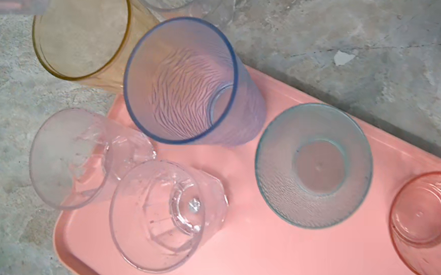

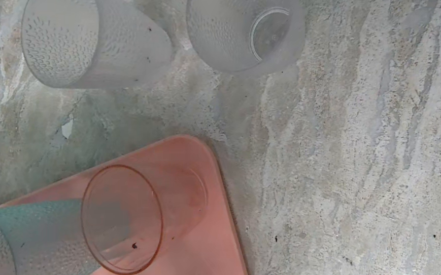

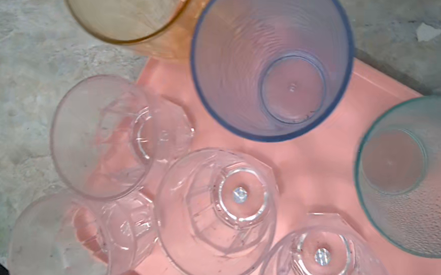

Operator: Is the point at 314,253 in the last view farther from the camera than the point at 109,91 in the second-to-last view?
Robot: No.
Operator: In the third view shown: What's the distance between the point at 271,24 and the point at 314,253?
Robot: Approximately 20.3 centimetres.
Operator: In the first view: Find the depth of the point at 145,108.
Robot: Approximately 24.3 centimetres.
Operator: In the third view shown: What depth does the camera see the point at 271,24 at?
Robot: Approximately 17.5 centimetres.
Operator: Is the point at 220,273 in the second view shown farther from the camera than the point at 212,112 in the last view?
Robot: Yes.
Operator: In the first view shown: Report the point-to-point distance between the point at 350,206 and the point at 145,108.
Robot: Approximately 15.2 centimetres.
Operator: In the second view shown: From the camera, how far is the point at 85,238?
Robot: Approximately 27.2 centimetres.
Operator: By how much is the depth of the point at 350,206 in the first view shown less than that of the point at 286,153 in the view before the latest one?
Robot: 6.4 centimetres.
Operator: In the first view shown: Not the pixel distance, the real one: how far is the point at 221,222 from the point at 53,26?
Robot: Approximately 21.6 centimetres.
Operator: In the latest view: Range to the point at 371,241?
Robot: Approximately 28.6 centimetres.
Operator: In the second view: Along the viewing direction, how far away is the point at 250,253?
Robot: Approximately 29.8 centimetres.
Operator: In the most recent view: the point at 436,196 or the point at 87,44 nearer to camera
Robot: The point at 436,196.
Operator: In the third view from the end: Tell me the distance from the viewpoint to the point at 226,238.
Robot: Approximately 35.8 centimetres.
